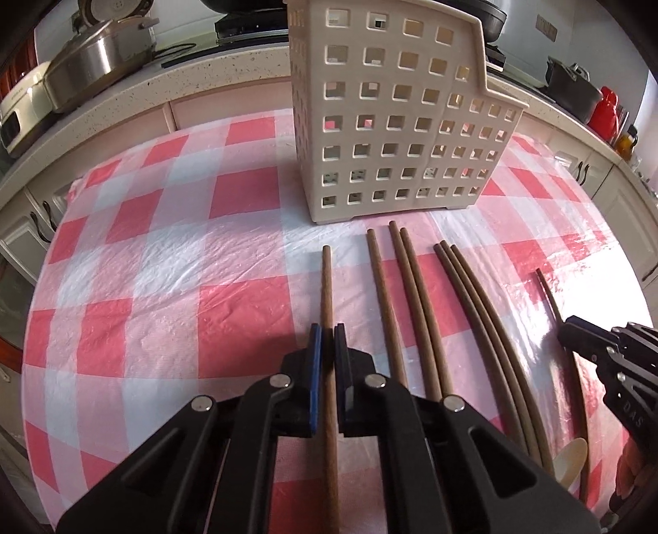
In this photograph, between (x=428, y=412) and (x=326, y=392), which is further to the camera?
(x=326, y=392)

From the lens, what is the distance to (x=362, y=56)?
8.0cm

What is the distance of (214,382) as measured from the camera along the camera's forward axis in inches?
4.55

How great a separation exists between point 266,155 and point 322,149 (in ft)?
0.418

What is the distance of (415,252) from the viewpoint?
6.52 inches

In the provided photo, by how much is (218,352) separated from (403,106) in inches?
6.40

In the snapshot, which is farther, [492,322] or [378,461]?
[492,322]

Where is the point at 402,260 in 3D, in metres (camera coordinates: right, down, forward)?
(0.047, -0.006, 0.157)

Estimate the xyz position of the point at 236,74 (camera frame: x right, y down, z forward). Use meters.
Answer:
(-0.105, -0.225, 0.213)

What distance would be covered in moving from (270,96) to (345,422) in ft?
1.117

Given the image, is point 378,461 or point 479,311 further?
point 479,311

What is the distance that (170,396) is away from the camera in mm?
108

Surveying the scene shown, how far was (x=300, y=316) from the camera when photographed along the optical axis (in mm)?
139

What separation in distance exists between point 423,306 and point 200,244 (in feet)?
0.503

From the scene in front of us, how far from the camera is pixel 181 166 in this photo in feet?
0.718

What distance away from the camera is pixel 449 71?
8.7 cm

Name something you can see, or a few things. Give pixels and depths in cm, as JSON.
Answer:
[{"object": "red-and-white checked tablecloth", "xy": [163, 254], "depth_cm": 15.8}, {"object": "perforated cream basket", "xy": [390, 123], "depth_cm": 11.8}]

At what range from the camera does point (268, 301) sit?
143 mm
